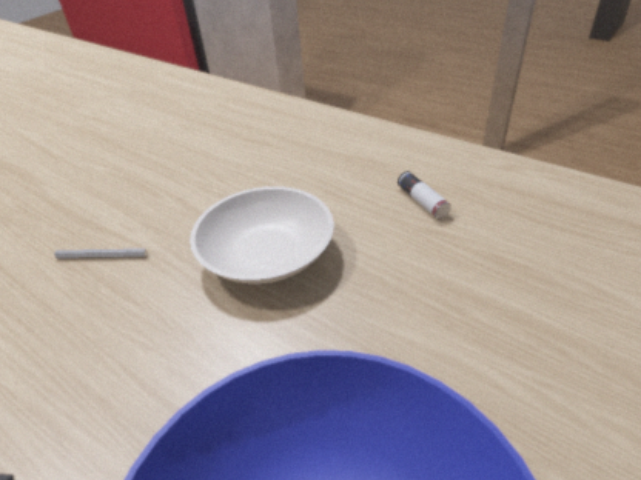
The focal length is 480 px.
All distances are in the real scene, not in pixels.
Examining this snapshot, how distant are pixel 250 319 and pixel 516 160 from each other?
0.265 m

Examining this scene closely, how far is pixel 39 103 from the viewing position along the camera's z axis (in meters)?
0.577

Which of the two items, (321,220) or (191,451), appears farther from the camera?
(321,220)

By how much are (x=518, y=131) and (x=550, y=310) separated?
2021 millimetres

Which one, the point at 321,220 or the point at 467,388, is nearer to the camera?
the point at 467,388

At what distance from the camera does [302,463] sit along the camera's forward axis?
0.225 metres

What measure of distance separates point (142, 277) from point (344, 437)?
0.615 feet

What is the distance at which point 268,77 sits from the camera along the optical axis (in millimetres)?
1744

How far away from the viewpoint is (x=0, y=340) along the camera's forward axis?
0.988 ft

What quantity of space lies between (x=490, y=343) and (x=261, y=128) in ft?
1.035

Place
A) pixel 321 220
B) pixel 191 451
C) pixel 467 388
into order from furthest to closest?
pixel 321 220 > pixel 467 388 > pixel 191 451

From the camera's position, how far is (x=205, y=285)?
1.073 feet

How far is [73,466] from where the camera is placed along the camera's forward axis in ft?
0.776

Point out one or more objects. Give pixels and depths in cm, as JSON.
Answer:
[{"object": "battery", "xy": [424, 194], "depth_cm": 36.7}, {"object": "bowl", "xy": [262, 234], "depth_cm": 35.8}]

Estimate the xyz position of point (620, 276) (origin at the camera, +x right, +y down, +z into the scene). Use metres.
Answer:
(0.188, 0.023, 0.310)

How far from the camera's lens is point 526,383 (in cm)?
25.7

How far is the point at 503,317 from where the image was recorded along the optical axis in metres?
0.291

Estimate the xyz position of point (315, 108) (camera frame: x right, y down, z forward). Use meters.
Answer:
(-0.006, -0.139, 0.515)
